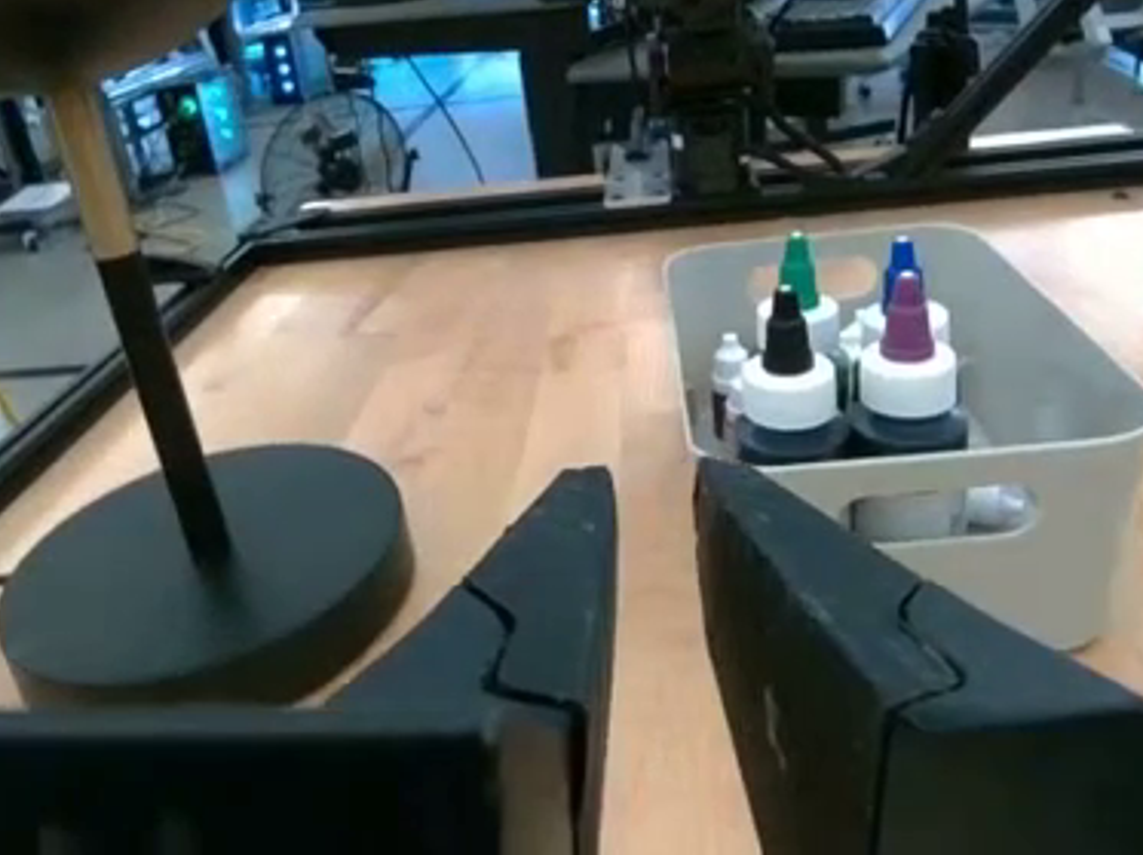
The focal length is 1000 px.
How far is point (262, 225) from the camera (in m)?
0.82
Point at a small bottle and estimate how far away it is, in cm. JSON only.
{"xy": [795, 430], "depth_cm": 28.9}
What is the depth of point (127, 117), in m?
4.81
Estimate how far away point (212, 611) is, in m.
0.34
